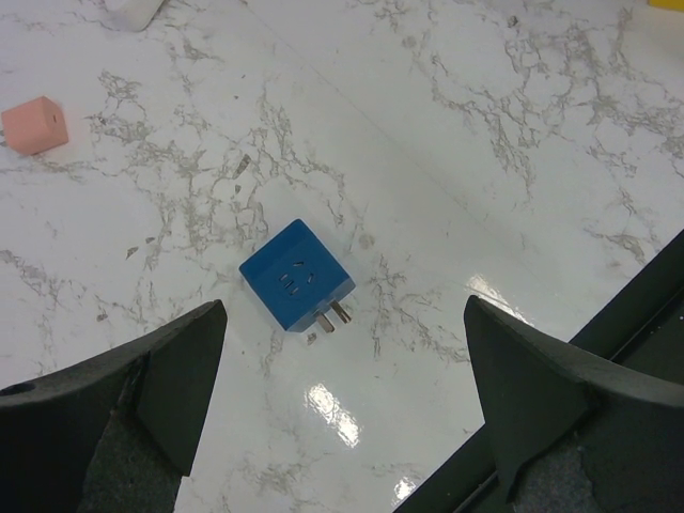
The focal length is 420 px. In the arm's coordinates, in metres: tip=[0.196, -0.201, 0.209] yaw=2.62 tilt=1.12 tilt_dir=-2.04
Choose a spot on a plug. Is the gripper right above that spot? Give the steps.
Plug: at (300, 282)
Where the gripper would land: (375, 338)
Gap right in the image ≈ -0.048 m
Gap up in the image ≈ 0.036 m
Image right, in the arm's axes = (cos(yaw), sin(yaw)) = (cos(2.62), sin(2.62)) = (-0.867, 0.498)
Image up, in the arm's axes = (-sin(yaw), cos(yaw)) = (-0.498, -0.867)
Move = gap right * image right + gap up * image up = -0.048 * (-0.867, 0.498) + 0.036 * (-0.498, -0.867) = (0.024, -0.055) m
Goal = tip + move = (0.196, -0.201) + (0.024, -0.055) = (0.220, -0.256) m
Length of the move = sqrt(0.024^2 + (-0.055)^2) = 0.060 m
Lined up (within 0.02 m)? 0.060 >= 0.02, so no
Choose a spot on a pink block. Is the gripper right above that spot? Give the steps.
Pink block: at (34, 125)
Where the gripper would land: (375, 338)
Gap right in the image ≈ -0.307 m
Gap up in the image ≈ 0.194 m
Image right, in the arm's axes = (cos(yaw), sin(yaw)) = (cos(2.62), sin(2.62)) = (-0.867, 0.498)
Image up, in the arm's axes = (-sin(yaw), cos(yaw)) = (-0.498, -0.867)
Move = gap right * image right + gap up * image up = -0.307 * (-0.867, 0.498) + 0.194 * (-0.498, -0.867) = (0.170, -0.321) m
Goal = tip + move = (0.196, -0.201) + (0.170, -0.321) = (0.366, -0.522) m
Length of the move = sqrt(0.170^2 + (-0.321)^2) = 0.363 m
Lined up (within 0.02 m)? 0.363 >= 0.02, so no
